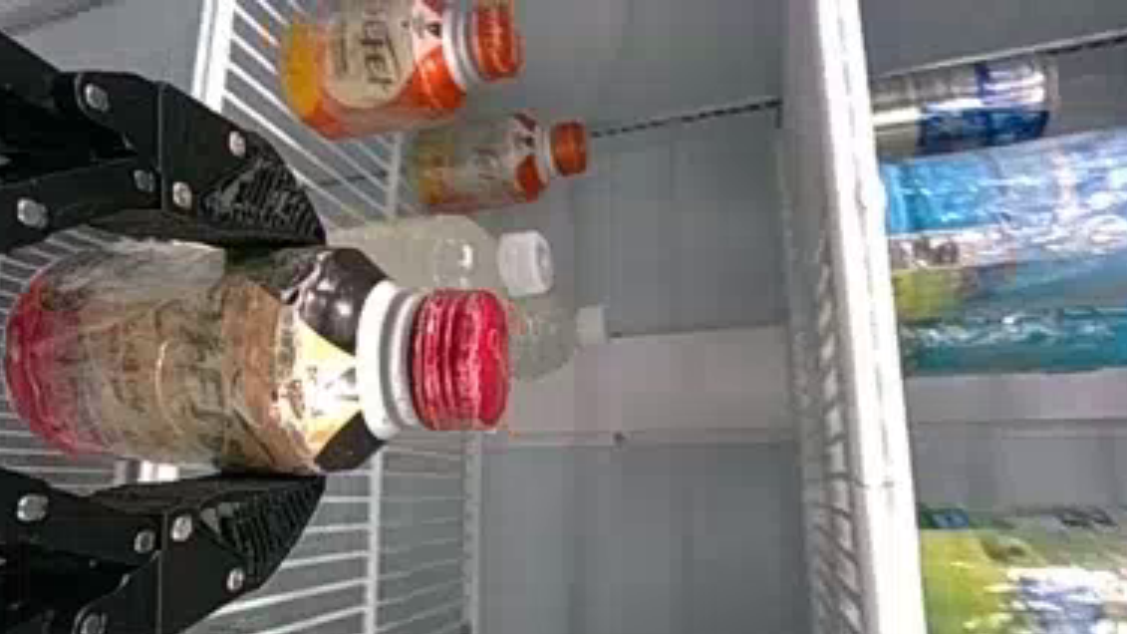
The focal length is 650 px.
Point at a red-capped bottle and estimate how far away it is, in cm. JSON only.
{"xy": [267, 363], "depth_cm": 16.0}
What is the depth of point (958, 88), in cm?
38.5
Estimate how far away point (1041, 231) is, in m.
0.230
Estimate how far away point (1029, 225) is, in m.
0.231
